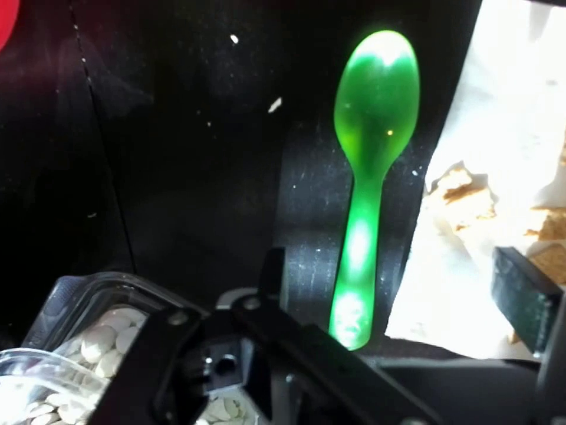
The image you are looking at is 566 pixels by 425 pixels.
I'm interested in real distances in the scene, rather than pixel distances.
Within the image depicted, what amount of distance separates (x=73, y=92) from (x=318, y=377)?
0.169 meters

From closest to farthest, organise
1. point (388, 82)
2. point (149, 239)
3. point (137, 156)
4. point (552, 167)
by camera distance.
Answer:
point (388, 82)
point (552, 167)
point (137, 156)
point (149, 239)

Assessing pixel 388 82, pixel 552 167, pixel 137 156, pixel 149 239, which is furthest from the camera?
pixel 149 239

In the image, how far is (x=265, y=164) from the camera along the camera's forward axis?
0.197 meters

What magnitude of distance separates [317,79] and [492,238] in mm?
109

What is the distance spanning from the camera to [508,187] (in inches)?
7.32

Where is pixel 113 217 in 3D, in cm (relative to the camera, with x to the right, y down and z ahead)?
(-8.4, 0.3, 22.0)

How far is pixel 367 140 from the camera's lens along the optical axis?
6.66 inches

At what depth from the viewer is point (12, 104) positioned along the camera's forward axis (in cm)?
20.0

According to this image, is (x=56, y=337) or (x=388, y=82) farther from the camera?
(x=56, y=337)

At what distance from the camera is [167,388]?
0.289 ft

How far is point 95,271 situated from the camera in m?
0.238

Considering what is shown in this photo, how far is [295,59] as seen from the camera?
0.573 ft

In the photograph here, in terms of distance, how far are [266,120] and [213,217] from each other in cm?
5.6

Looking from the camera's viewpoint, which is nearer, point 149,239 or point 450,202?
point 450,202

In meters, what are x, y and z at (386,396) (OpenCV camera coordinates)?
(0.018, 0.032, 0.074)

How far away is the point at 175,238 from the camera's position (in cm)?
22.2

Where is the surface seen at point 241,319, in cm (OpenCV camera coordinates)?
(-1.1, 2.8, 11.2)

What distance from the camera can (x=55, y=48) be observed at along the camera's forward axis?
0.608 ft

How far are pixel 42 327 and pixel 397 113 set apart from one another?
0.214 meters

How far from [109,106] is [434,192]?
14.9 centimetres

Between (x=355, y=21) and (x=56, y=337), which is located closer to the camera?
(x=355, y=21)
